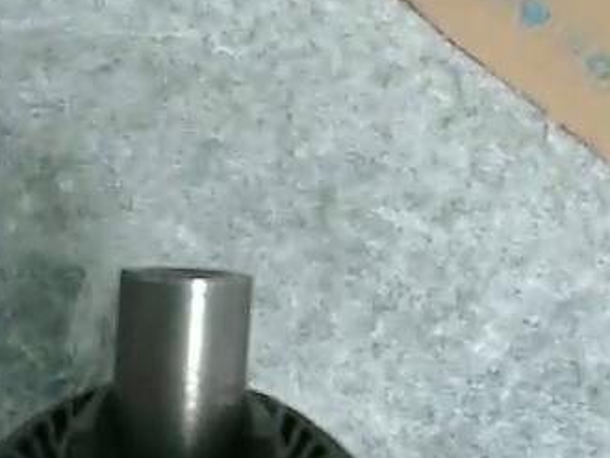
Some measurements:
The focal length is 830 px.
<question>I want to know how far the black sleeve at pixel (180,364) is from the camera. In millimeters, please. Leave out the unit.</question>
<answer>108</answer>
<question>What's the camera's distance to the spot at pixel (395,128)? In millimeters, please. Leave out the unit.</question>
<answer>231</answer>
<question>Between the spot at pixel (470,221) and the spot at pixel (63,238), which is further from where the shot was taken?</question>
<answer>spot at pixel (470,221)</answer>
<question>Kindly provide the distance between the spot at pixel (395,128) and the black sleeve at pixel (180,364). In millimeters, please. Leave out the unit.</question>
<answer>137</answer>
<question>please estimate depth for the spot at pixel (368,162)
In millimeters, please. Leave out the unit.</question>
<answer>223</answer>
